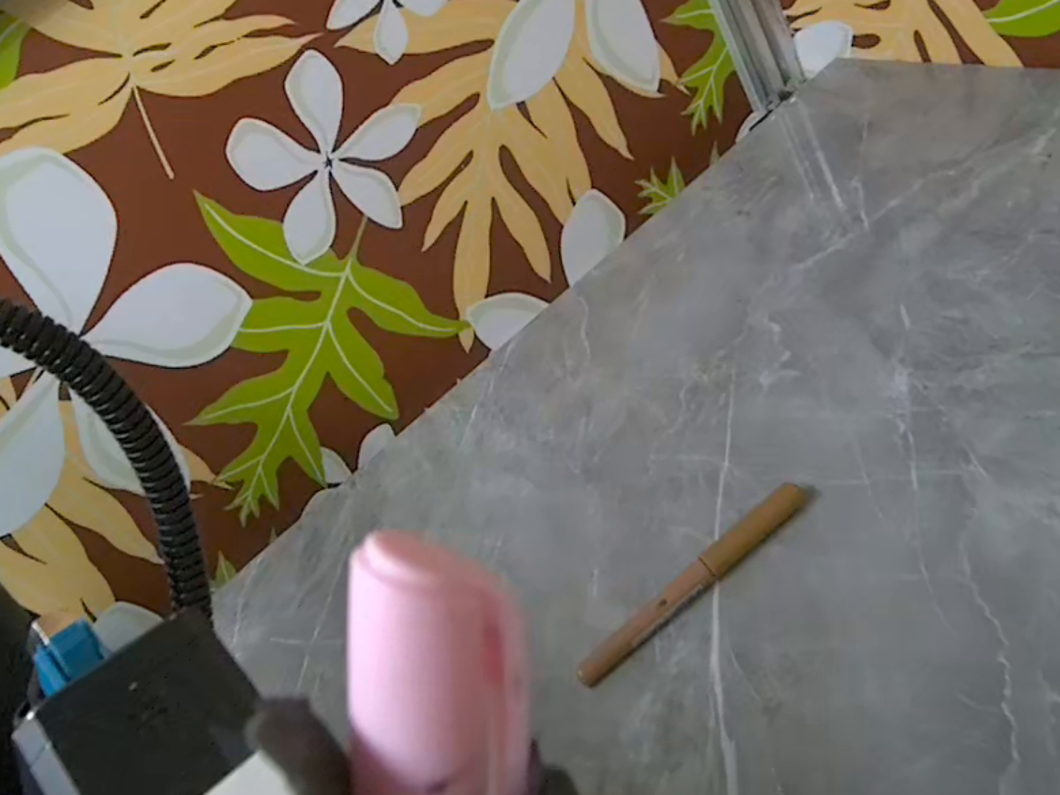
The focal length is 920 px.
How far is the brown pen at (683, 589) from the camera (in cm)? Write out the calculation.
Real span ≈ 14.0 cm
Opposite edges: (579, 678), (804, 486)
Span in the image = √((804 - 579)² + (678 - 486)²) = 296 px
Depth = focal length × real span / span in the image = 920 × 14.0 / 296 = 43.5 cm
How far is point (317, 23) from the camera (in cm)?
67.5
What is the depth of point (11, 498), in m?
0.671
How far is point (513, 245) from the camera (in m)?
0.782
